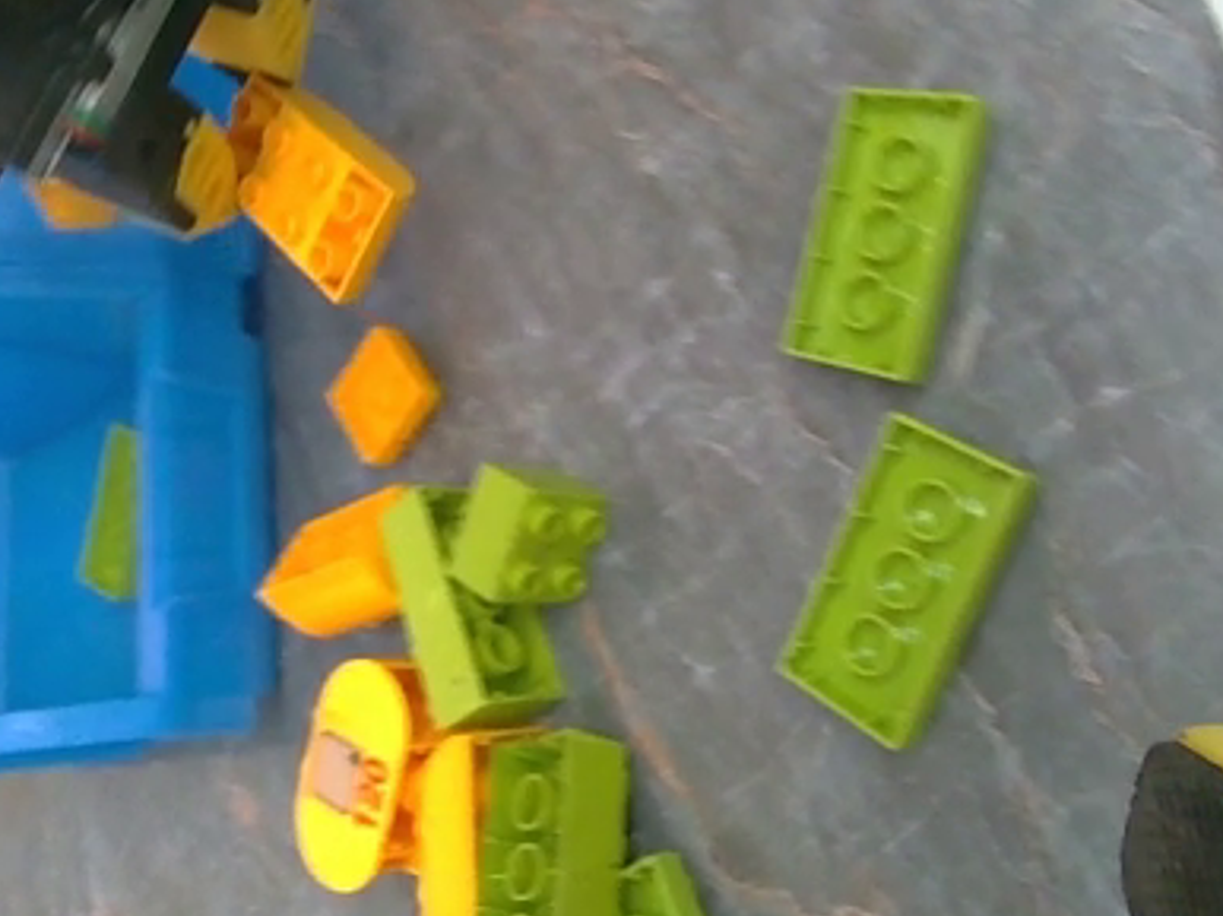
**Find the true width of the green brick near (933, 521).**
About 3.3 centimeters, judging by the image.

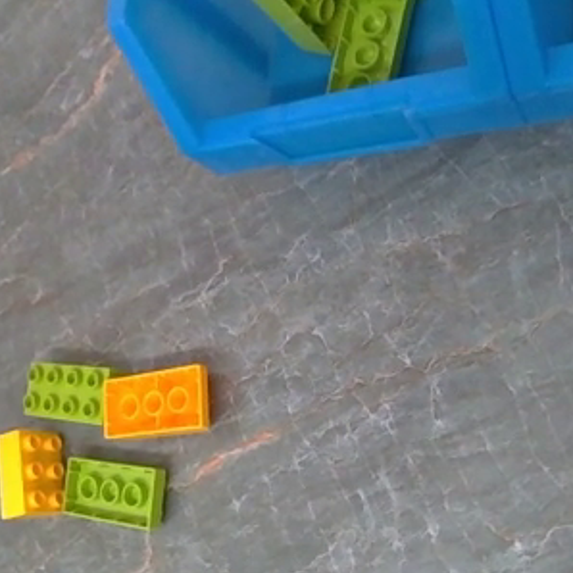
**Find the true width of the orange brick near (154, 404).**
About 3.3 centimeters, judging by the image.

